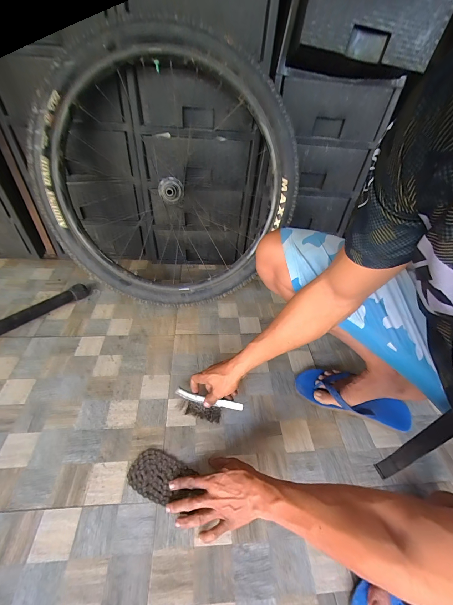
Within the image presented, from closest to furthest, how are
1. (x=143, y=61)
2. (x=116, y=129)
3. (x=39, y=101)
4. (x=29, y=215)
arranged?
(x=39, y=101)
(x=143, y=61)
(x=116, y=129)
(x=29, y=215)

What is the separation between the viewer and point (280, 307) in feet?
2.98

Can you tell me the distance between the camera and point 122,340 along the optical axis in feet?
2.43

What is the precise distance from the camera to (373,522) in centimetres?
26.9

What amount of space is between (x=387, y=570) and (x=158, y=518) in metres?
0.38

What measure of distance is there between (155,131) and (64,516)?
908mm

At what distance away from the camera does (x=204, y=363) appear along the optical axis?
711mm

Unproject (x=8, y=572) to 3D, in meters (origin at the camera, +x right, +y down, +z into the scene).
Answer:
(-0.342, 0.424, 0.404)

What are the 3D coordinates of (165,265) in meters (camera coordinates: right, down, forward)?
(-0.242, -0.148, 1.021)

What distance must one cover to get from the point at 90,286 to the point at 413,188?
0.93m

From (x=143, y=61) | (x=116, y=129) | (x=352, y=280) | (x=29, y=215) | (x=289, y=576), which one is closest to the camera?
(x=352, y=280)

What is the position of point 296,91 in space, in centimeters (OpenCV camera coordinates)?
(19.3, -58.2, 70.9)

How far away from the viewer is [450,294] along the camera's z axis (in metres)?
0.22

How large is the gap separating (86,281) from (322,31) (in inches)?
38.00

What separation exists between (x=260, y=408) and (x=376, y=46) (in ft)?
2.83

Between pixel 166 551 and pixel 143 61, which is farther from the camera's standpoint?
pixel 143 61

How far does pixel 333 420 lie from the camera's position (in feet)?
2.02

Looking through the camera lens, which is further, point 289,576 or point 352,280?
point 289,576

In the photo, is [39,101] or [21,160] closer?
[39,101]

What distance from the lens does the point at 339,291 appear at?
392 mm

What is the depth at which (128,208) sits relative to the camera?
32.83 inches

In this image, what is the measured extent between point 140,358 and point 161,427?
0.667 ft

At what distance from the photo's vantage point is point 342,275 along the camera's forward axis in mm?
364
